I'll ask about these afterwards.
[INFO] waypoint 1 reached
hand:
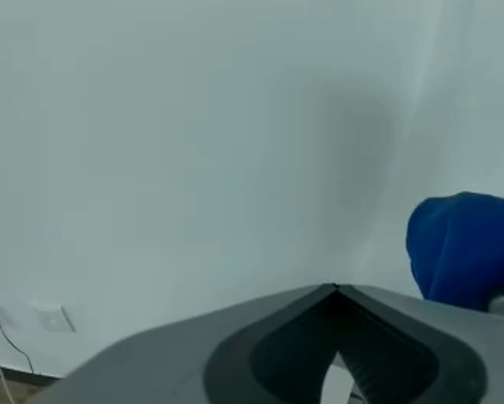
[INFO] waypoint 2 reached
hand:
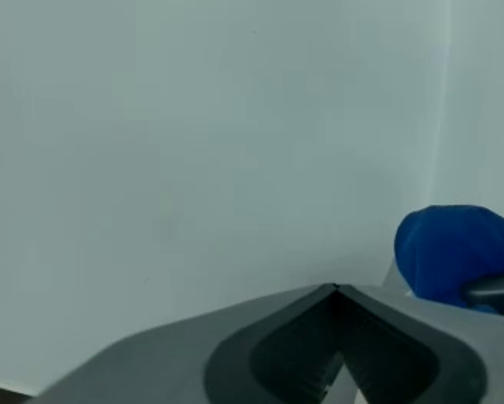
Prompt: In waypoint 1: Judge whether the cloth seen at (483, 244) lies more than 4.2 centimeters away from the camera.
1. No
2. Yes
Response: 2

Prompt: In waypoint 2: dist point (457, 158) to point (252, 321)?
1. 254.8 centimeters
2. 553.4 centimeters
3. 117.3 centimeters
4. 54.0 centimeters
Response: 4

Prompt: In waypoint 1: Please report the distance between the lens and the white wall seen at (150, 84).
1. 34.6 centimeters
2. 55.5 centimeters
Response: 1

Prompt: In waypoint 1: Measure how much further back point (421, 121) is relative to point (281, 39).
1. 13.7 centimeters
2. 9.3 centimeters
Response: 2

